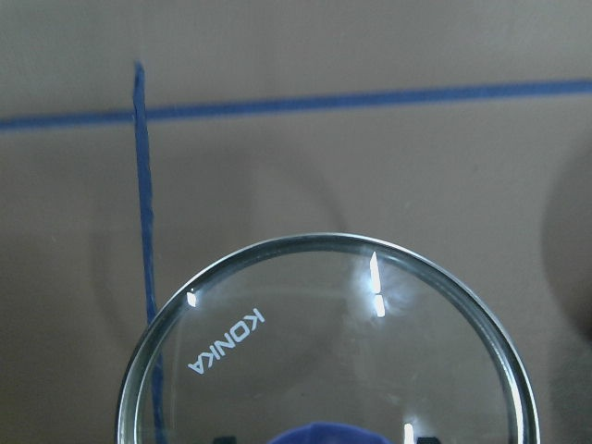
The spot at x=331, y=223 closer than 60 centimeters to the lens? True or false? true
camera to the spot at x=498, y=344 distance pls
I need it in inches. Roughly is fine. Looks like 8 inches.
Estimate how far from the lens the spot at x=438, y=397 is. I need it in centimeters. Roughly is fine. It's 21 centimeters away.
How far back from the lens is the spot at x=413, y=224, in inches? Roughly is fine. Somewhere near 12 inches.
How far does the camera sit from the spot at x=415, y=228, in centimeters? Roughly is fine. 29 centimeters.
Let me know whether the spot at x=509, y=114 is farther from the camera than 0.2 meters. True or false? true
